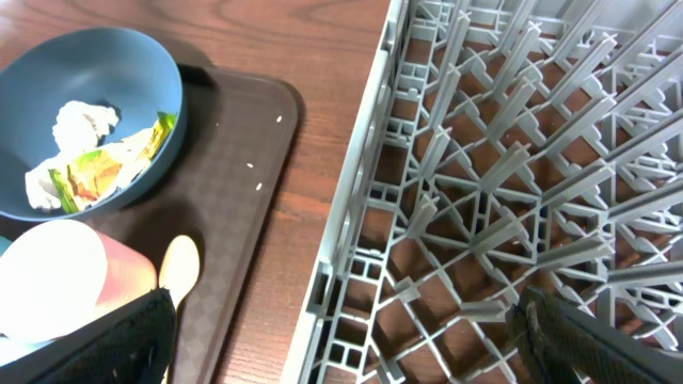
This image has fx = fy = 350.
Determine the additional camera distance of the point at <412, 26> over the pink cup seen at <53, 280>. A rough figure will do. -> 0.14 m.
Camera-to-grey rack seen at <512, 160> range? A rough figure will do. -> 0.24 m.
What's the spatial distance between the yellow-green-orange wrapper seen at <101, 166> and the pink cup seen at <53, 280>? A rough figure will do. -> 0.13 m.
What distance is the yellow-green-orange wrapper seen at <101, 166> from the camera at? A rough figure will do. -> 0.32 m.
If you measured from the camera, would the yellow spoon seen at <175, 266> or the point at <511, 36> be closer? -> The yellow spoon seen at <175, 266>.
Quick check: how far is the point at <233, 275> from the yellow spoon seen at <175, 266>? A rough figure will do. -> 0.05 m.
How much distance separates the camera from the point at <459, 362>? A rough figure will do. -> 0.27 m.
